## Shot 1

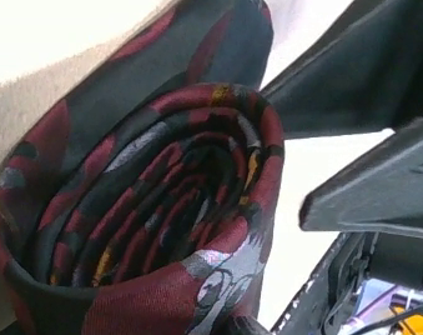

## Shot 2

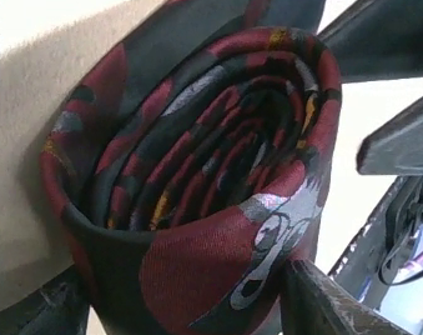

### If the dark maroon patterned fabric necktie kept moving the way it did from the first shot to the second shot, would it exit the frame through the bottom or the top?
the top

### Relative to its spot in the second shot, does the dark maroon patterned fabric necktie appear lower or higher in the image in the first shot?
lower

